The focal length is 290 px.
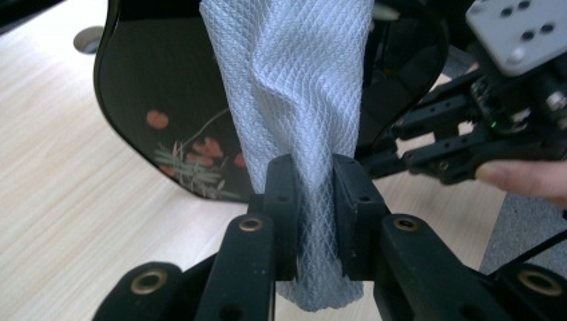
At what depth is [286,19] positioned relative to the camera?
8.9 cm

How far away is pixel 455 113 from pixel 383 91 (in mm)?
72

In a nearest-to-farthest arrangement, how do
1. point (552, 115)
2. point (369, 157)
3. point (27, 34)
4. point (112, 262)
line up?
point (552, 115) → point (369, 157) → point (112, 262) → point (27, 34)

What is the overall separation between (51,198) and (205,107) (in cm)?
21.7

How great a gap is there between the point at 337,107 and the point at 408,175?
0.26 meters

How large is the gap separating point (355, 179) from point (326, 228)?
0.061ft

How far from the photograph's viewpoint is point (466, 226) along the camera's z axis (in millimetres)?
308

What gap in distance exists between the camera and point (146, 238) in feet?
0.90

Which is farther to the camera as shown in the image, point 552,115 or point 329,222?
point 552,115

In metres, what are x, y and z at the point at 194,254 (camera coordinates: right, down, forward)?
(-0.084, 0.089, 0.272)

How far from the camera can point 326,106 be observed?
96mm

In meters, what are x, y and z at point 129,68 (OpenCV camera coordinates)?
(-0.085, -0.051, 0.159)

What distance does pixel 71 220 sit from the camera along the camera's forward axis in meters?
0.28

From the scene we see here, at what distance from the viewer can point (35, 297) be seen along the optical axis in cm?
24.7

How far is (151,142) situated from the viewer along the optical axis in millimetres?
216

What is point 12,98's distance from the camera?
1.060ft

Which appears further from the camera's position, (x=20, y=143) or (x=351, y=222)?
(x=20, y=143)
